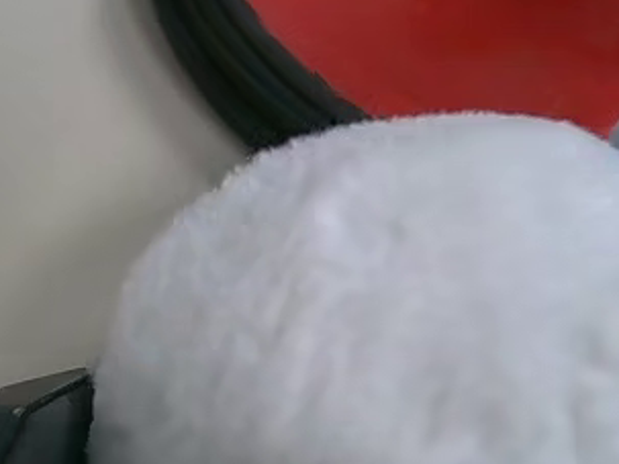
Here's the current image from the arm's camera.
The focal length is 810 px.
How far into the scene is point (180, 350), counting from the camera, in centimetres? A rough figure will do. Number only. 8
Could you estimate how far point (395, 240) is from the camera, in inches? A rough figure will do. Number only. 3
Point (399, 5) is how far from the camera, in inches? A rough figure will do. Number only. 7
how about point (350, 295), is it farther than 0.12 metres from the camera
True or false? false
